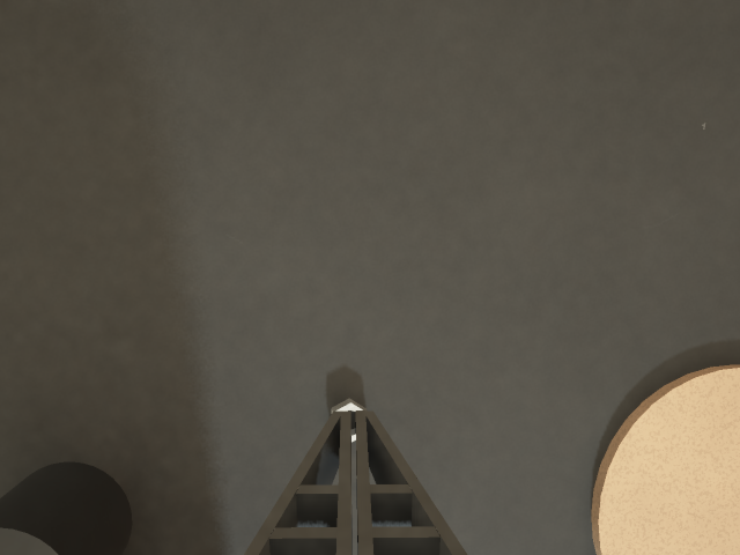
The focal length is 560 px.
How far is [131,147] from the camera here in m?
0.15

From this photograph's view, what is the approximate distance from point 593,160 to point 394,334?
0.245 ft

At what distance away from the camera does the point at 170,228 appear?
148mm

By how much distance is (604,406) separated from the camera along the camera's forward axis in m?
0.17

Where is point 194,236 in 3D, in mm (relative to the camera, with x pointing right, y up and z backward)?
(-47, 11, -149)

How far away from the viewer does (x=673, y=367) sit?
0.548 ft

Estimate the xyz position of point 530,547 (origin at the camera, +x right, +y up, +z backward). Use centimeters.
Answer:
(4.6, -7.7, -16.4)

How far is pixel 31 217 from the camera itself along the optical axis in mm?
144

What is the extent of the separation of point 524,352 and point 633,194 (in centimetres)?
5.5

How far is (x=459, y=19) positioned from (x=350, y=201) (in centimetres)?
5.8

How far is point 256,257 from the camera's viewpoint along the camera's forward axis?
151 millimetres

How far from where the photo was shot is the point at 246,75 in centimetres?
14.9

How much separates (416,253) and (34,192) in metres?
0.10

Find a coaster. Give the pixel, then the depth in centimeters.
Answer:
(722, 470), 16.5 centimeters

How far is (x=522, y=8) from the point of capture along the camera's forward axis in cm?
15.8
